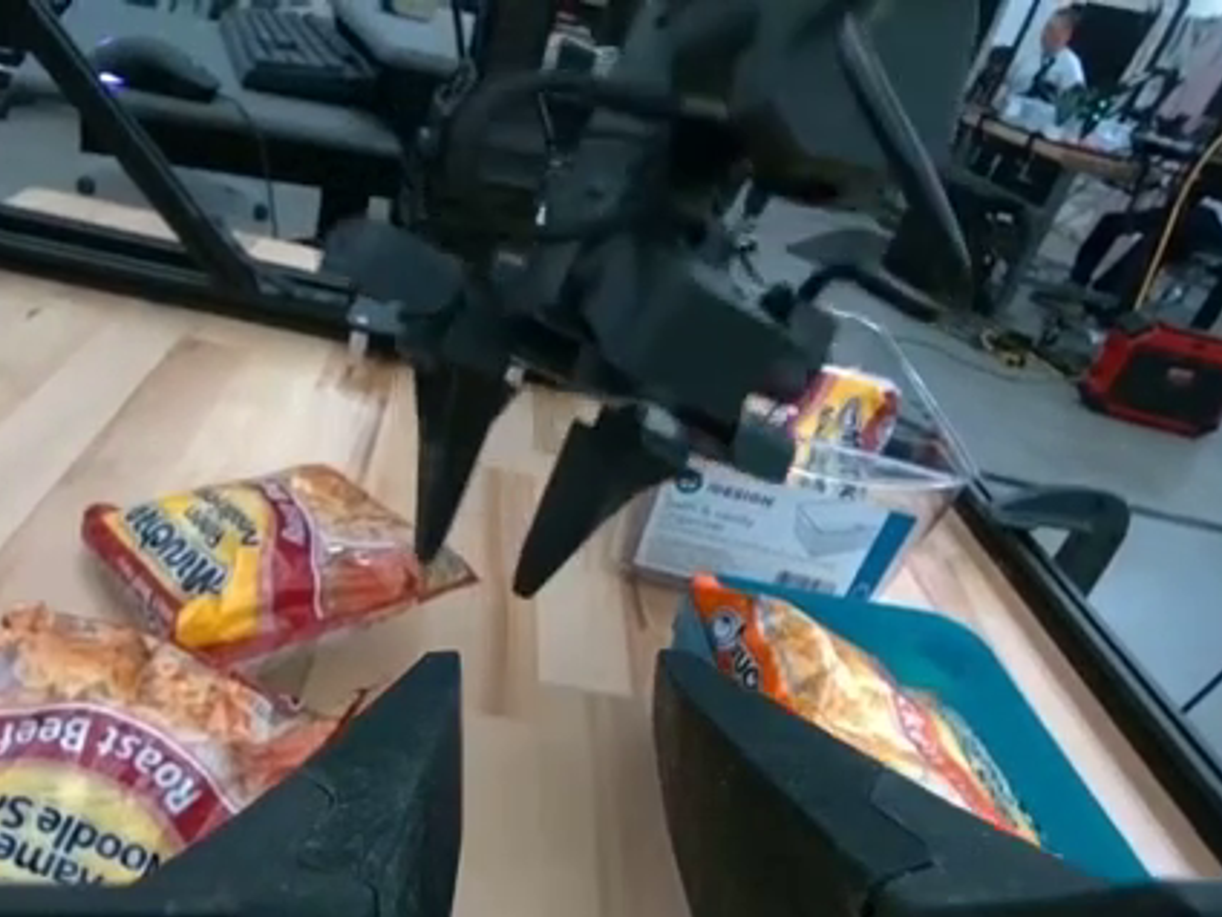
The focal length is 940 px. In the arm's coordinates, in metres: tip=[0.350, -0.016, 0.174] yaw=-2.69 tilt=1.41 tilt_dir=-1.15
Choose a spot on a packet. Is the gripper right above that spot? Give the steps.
Packet: pixel (266, 560)
Going straight down, the gripper lands: below the image
Error right in the image ~ -0.062 m
Error up in the image ~ 0.189 m
Image right, in the arm's axes = (cos(yaw), sin(yaw)) = (cos(-2.69), sin(-2.69)) = (-0.900, -0.436)
Image up, in the arm's axes = (-sin(yaw), cos(yaw)) = (0.436, -0.900)
Move = error right * image right + error up * image up = -0.062 * (-0.900, -0.436) + 0.189 * (0.436, -0.900) = (0.138, -0.143) m
New position = tip + move = (0.350, -0.016) + (0.138, -0.143) = (0.488, -0.159) m
Distance to move = sqrt(0.138**2 + (-0.143)**2) = 0.199 m
Lined up (within 0.02 m)? 0.199 >= 0.02, so no
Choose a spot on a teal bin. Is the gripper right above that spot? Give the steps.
Teal bin: pixel (932, 653)
Going straight down, the gripper lands: below the image
Error right in the image ~ 0.199 m
Error up in the image ~ 0.210 m
Image right, in the arm's axes = (cos(yaw), sin(yaw)) = (cos(-2.69), sin(-2.69)) = (-0.900, -0.436)
Image up, in the arm's axes = (-sin(yaw), cos(yaw)) = (0.436, -0.900)
Move = error right * image right + error up * image up = 0.199 * (-0.900, -0.436) + 0.210 * (0.436, -0.900) = (-0.088, -0.276) m
New position = tip + move = (0.350, -0.016) + (-0.088, -0.276) = (0.262, -0.292) m
Distance to move = sqrt((-0.088)**2 + (-0.276)**2) = 0.290 m
Lined up (within 0.02 m)? 0.290 >= 0.02, so no
